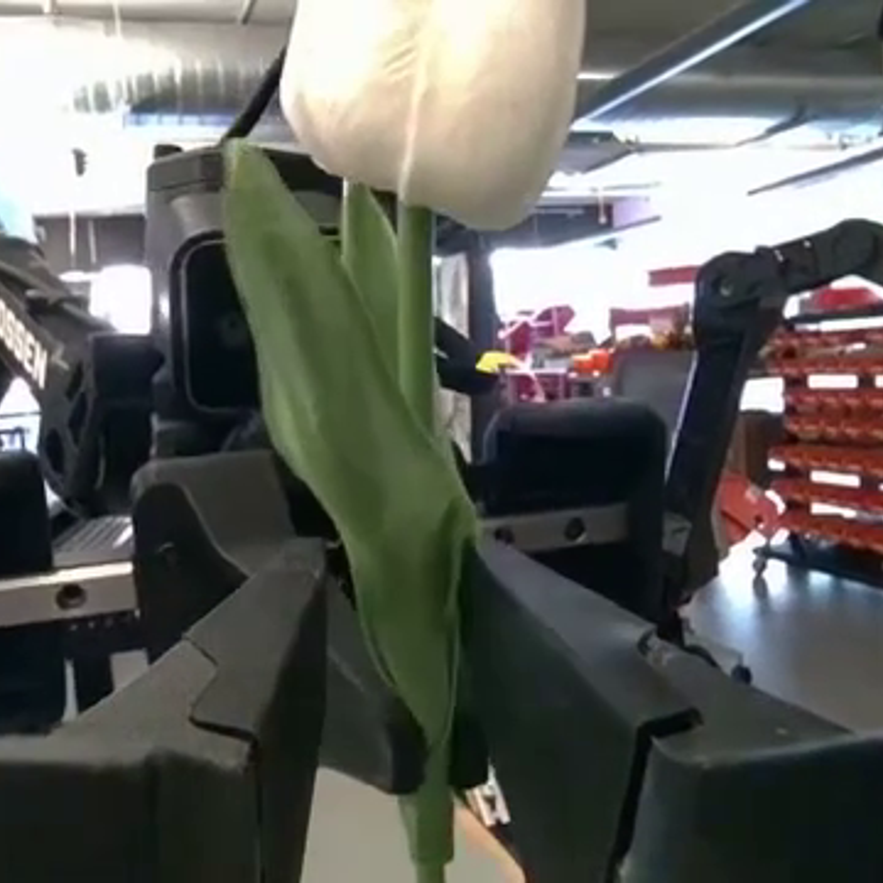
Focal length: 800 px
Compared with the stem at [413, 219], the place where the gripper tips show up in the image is lower.
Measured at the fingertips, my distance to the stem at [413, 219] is 4.9 cm.
